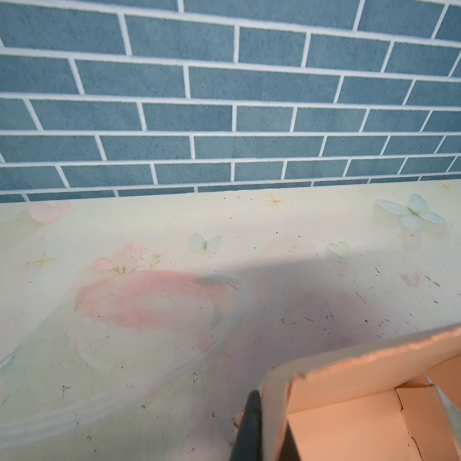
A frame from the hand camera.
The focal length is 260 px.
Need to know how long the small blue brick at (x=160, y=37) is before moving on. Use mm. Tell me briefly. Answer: 118 millimetres.
